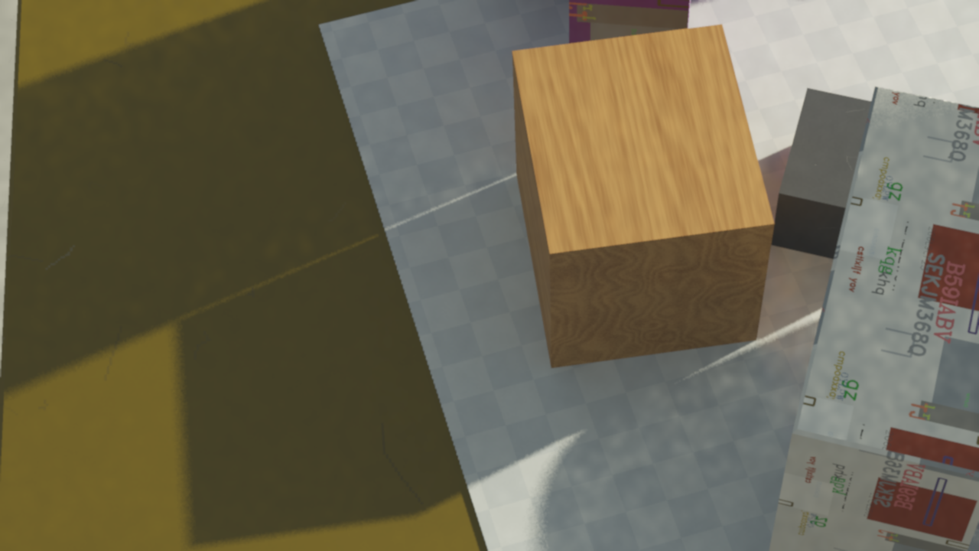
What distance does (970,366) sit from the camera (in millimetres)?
415

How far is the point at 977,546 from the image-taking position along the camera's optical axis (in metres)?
0.580

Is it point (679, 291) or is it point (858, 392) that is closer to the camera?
point (858, 392)

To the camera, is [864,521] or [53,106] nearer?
[864,521]

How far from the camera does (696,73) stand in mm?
596

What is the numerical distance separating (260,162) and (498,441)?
0.428ft

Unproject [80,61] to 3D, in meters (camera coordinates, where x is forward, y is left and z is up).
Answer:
(0.689, 0.139, 0.073)

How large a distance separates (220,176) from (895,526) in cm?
30.2

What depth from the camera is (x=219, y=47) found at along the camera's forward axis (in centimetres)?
69.0

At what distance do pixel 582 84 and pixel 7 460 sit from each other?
0.205 meters

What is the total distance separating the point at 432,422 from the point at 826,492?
0.203 meters

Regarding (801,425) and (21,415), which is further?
(21,415)

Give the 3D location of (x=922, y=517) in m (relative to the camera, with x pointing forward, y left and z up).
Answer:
(0.423, -0.090, -0.050)

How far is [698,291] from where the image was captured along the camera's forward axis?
59.1cm

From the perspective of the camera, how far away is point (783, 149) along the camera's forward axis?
25.91 inches

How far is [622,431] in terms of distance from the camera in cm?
60.4

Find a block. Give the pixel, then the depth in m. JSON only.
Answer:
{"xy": [640, 195], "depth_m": 0.573}

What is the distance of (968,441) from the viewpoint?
0.406m
